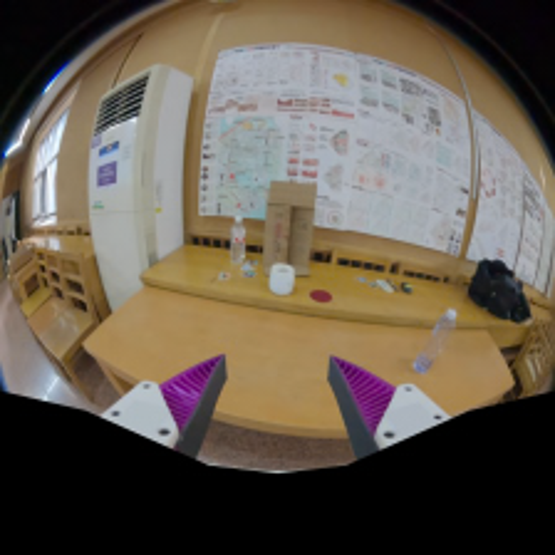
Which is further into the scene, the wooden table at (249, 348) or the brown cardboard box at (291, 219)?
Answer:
brown cardboard box
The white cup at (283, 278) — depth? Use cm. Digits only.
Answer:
78.6
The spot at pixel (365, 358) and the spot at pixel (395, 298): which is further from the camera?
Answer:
spot at pixel (395, 298)
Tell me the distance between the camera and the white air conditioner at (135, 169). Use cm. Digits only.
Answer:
72.4
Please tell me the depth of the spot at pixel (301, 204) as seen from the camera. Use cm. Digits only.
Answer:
92.9
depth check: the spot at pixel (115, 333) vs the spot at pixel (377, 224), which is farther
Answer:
spot at pixel (377, 224)
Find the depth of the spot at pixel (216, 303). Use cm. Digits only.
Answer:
82.2
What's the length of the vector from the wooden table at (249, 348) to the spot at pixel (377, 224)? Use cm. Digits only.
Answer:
92.3
